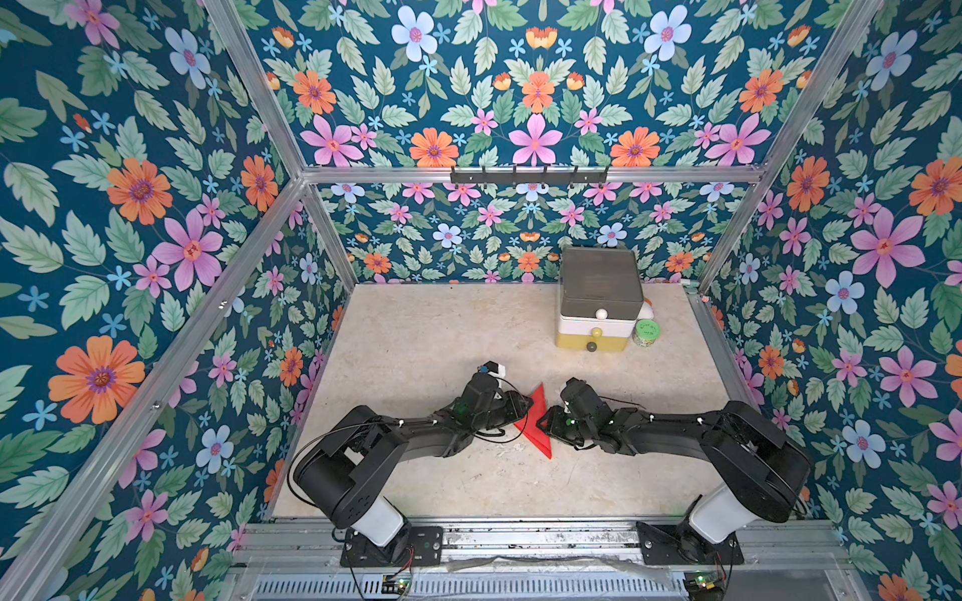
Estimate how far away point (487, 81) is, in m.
0.79
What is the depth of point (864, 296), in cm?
71.3
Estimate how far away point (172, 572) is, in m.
0.61
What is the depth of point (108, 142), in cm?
52.2
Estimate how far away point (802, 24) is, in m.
0.72
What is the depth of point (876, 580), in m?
0.69
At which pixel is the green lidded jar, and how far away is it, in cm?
(646, 332), 104.5 cm
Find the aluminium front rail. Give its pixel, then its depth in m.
(270, 550), 0.765 m
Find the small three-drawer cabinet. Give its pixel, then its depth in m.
(600, 295), 0.918 m
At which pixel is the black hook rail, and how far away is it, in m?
(545, 176), 0.934 m
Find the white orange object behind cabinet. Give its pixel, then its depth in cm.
(647, 311), 110.4 cm
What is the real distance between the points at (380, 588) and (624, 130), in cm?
112.2
